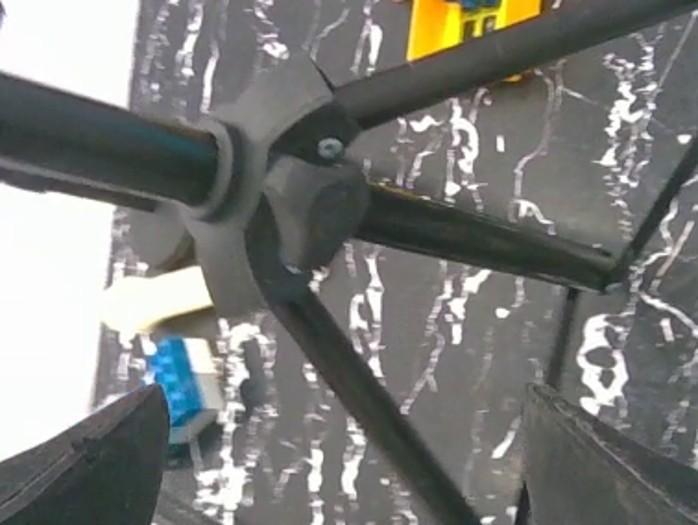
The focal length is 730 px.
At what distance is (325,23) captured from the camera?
53.5cm

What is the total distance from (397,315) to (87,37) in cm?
50.5

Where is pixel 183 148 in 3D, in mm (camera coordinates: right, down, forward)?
(-39, -27, 175)

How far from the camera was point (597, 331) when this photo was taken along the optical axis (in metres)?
0.359

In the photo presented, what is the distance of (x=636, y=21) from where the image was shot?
202 mm

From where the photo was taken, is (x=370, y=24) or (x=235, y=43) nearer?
(x=370, y=24)

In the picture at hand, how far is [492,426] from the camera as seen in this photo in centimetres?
39.5

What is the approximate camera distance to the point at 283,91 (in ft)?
0.595

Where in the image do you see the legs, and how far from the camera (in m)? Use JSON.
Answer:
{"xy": [394, 435], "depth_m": 0.215}

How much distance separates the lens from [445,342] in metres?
0.425

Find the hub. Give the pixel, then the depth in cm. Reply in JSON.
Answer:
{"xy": [285, 200], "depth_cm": 16.9}

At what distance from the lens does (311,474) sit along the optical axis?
494 millimetres

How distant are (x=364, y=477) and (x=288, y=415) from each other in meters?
0.084

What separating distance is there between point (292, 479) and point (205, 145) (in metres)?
0.374

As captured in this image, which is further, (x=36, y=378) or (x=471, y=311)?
(x=36, y=378)

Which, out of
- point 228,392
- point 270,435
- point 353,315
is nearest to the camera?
point 353,315

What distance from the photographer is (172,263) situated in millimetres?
625

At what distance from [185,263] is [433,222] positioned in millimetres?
435

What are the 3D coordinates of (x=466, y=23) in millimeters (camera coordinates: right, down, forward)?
(69, -141, 437)
